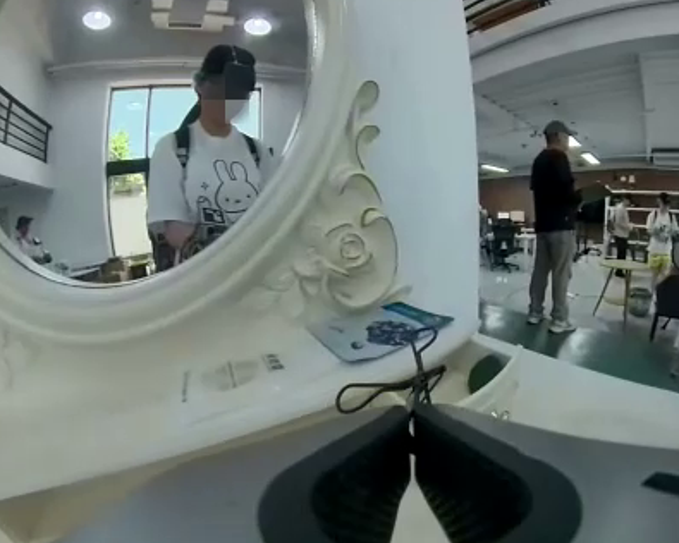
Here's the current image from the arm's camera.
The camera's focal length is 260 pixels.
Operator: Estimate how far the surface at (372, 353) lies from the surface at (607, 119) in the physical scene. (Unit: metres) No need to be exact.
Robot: 4.89 metres
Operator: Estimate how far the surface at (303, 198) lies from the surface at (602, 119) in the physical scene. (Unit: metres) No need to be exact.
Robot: 4.85 metres
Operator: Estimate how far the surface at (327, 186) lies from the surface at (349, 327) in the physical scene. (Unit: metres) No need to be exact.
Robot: 0.17 metres
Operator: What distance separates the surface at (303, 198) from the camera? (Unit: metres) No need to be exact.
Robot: 0.29 metres
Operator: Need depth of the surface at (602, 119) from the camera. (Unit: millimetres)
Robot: 2238 millimetres
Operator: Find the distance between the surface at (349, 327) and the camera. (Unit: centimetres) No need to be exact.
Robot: 31 centimetres
